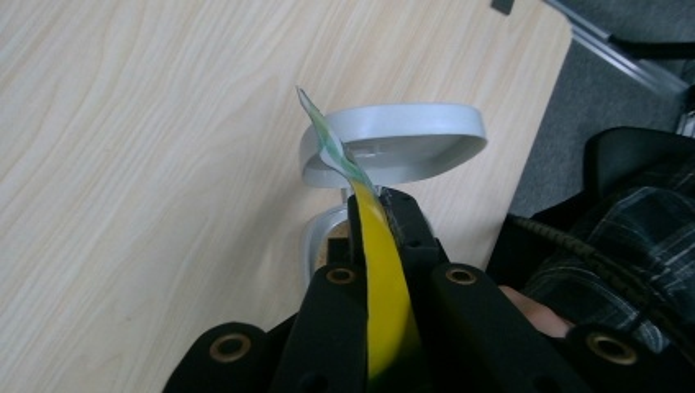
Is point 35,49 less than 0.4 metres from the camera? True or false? True
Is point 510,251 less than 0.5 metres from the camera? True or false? True
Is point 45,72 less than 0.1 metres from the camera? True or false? False
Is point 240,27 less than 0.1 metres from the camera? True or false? False
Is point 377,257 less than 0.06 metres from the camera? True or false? False
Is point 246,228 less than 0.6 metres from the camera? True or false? True
